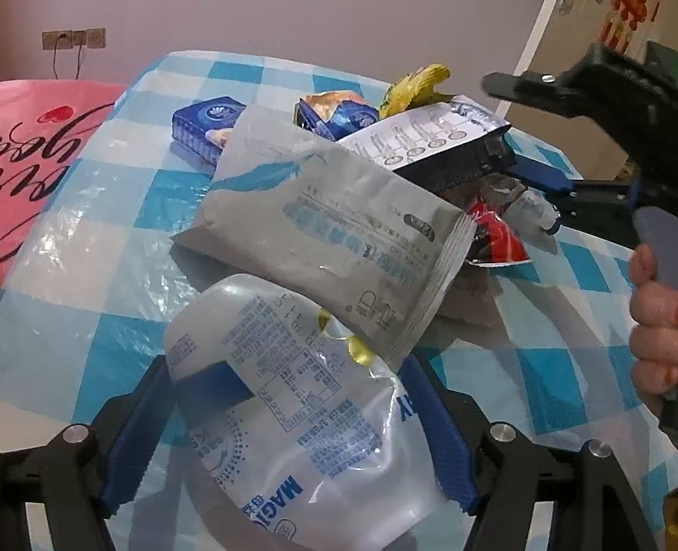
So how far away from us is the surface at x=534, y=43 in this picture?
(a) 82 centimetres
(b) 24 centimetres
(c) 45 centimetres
a
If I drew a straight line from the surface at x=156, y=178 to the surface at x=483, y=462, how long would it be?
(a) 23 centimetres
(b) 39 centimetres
a
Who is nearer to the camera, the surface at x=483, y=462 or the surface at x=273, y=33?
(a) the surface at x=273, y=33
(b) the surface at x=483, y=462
b
